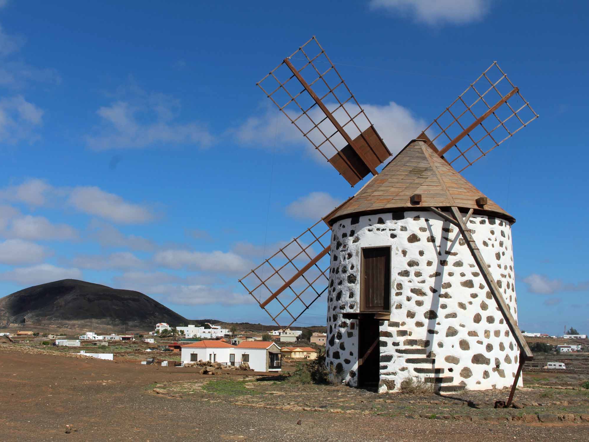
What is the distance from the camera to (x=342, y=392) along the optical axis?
12.2m

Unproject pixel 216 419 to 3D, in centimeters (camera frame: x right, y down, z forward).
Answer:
(-116, 297, 886)

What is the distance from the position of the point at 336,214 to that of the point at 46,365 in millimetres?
10716

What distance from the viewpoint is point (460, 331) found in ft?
40.6

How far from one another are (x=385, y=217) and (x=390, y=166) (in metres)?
2.82

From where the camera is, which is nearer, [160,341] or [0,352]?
[0,352]

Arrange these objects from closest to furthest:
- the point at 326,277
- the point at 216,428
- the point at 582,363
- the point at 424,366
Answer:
the point at 216,428 < the point at 424,366 < the point at 326,277 < the point at 582,363

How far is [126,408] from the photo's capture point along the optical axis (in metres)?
9.98

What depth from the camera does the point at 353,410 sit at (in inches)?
381

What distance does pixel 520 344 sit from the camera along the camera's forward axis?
1004 centimetres

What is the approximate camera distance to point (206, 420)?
871cm

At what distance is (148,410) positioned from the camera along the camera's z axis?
385 inches

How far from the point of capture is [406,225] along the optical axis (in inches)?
512

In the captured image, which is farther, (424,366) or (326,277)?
(326,277)

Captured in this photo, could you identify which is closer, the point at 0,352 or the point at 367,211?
the point at 367,211

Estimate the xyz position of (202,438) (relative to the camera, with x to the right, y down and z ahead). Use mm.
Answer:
(-1152, 2727, 7403)

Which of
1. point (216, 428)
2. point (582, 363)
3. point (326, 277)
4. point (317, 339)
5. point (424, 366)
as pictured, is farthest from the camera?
point (317, 339)

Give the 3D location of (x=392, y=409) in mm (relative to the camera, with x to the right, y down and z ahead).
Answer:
(1613, 3118, 9840)

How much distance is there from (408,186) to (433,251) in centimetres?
197

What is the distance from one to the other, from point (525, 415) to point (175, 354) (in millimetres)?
47798

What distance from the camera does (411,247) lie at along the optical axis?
12.8m

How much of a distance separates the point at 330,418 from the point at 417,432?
4.94ft

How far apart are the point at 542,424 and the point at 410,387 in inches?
143
